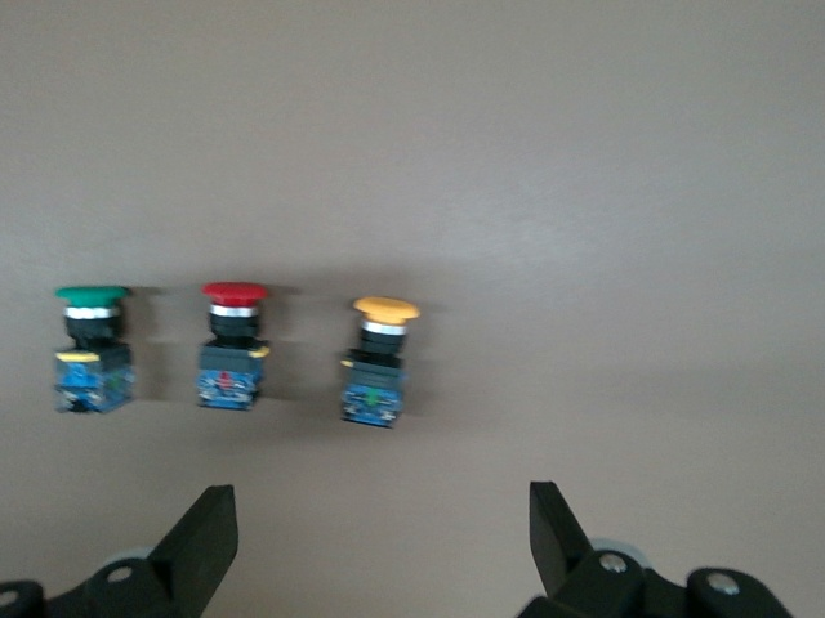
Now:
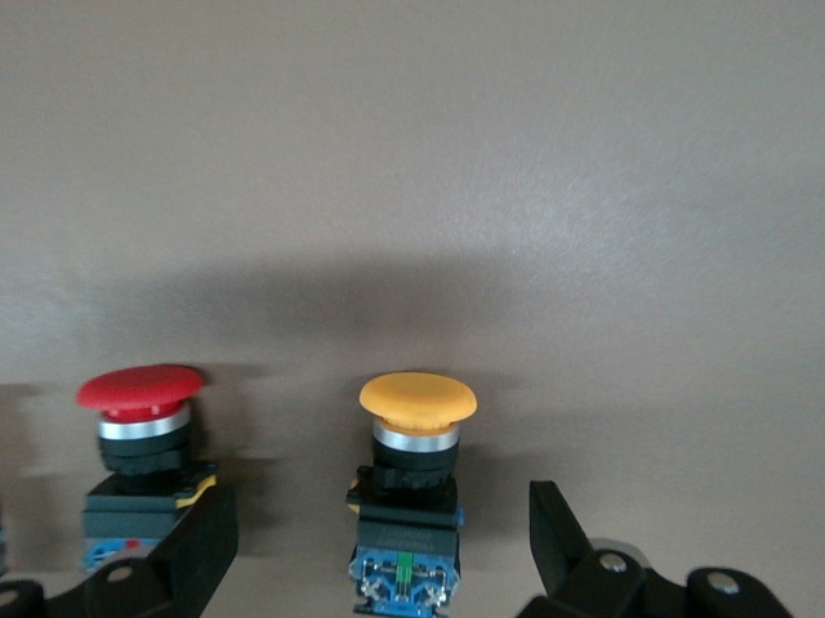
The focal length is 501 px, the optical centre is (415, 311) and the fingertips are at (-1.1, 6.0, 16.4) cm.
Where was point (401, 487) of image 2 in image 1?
[374, 352]
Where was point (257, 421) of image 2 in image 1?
[292, 320]
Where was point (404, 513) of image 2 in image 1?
[374, 366]
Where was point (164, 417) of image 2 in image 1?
[247, 307]
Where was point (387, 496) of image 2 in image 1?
[366, 356]
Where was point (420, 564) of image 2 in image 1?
[381, 396]
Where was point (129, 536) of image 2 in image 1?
[223, 369]
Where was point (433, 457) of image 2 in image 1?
[393, 338]
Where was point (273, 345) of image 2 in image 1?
[307, 277]
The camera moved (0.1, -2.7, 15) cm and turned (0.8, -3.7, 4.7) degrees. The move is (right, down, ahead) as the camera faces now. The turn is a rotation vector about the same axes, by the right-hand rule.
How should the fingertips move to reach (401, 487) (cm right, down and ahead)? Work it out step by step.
In image 1: (374, 352)
Lens distortion: small
Without the rotation = (374, 352) rotated by (-0.8, 3.7, -4.7) degrees = (410, 361)
Shift in y = 361 - 487 = -126 px
Pixels from centre = 361 - 311 = 50 px
Depth = (focal length · move down - pixels from centre · move ahead) / shift = (501 · (-2.7) - 50 · 15) / (-126) = (-1352.7 - 750) / (-126) = -2102.7 / (-126) = 16.7 cm
Right of the camera = (x - centre x) · depth / focal length = (401 - 415) · 16.7 / 501 = -0.5 cm
Down from the camera = (y - centre y) · depth / focal length = (487 - 311) · 16.7 / 501 = 5.9 cm
Offset = (right, down, depth) - fingertips = (-0.5, 5.9, 16.7) - (-1.1, 6.0, 16.4) = (0.6, -0.1, 0.3) cm
Would closing now pinch that exact spot? yes
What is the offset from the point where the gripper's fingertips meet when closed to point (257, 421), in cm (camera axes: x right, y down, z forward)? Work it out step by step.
In image 1: (292, 320)
Lens distortion: small
Without the rotation = (292, 320) rotated by (-0.8, 3.7, -4.7) degrees = (327, 335)
Shift in y = 335 - 421 = -86 px
Pixels from centre = 335 - 311 = 24 px
Depth = (focal length · move down - pixels from centre · move ahead) / shift = (501 · (-2.7) - 24 · 15) / (-86) = (-1352.7 - 360) / (-86) = -1712.7 / (-86) = 19.9 cm
Right of the camera = (x - centre x) · depth / focal length = (257 - 415) · 19.9 / 501 = -6.3 cm
Down from the camera = (y - centre y) · depth / focal length = (421 - 311) · 19.9 / 501 = 4.4 cm
Offset = (right, down, depth) - fingertips = (-6.3, 4.4, 19.9) - (-1.1, 6.0, 16.4) = (-5.2, -1.6, 3.5) cm
Would closing now pinch that exact spot? no
